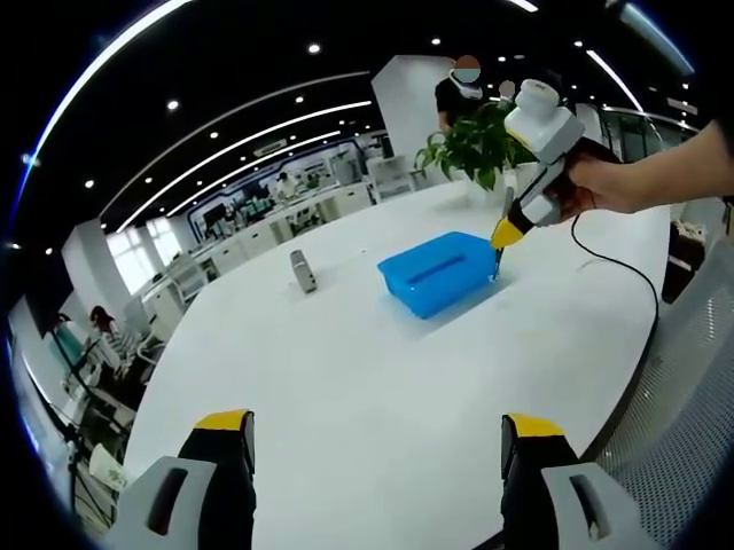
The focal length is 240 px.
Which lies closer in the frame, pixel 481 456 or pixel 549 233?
pixel 481 456

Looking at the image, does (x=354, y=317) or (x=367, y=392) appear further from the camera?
(x=354, y=317)

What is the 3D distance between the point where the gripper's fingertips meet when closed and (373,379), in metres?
0.151

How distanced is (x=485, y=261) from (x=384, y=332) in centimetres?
17.8

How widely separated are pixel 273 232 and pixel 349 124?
11.865 ft

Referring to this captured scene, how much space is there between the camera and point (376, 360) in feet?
0.941

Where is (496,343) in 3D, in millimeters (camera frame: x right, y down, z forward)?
(132, 52, 251)

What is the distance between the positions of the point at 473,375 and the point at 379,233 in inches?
22.00

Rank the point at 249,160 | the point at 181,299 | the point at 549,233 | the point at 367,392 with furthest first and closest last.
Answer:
the point at 249,160 > the point at 181,299 > the point at 549,233 > the point at 367,392

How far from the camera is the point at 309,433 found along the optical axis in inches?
8.60

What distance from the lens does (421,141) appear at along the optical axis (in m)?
2.707

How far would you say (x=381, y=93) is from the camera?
2.714 meters

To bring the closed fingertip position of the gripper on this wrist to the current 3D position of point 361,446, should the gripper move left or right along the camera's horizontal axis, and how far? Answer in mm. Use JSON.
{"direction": "left", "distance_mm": 21}

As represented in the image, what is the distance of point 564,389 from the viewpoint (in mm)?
171

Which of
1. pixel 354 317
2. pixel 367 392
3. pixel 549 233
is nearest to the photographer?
pixel 367 392

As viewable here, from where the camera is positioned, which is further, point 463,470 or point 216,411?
point 216,411

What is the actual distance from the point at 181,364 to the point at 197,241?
20.115 feet

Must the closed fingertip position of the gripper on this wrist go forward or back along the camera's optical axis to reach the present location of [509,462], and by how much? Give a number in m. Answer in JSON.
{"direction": "back", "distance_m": 0.048}

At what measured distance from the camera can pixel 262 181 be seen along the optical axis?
452.8 cm

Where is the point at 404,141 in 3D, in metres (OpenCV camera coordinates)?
(0.348, -2.284, 3.005)

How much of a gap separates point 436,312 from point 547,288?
17.5cm

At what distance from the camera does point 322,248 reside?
0.748 meters

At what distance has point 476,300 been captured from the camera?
324mm

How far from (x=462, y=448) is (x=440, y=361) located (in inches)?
4.16

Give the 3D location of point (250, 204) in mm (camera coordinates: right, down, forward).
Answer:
(-2873, -2056, 4520)

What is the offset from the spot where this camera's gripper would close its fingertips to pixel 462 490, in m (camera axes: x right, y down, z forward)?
(0.060, 0.092, 0.019)

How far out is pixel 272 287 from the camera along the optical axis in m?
0.599
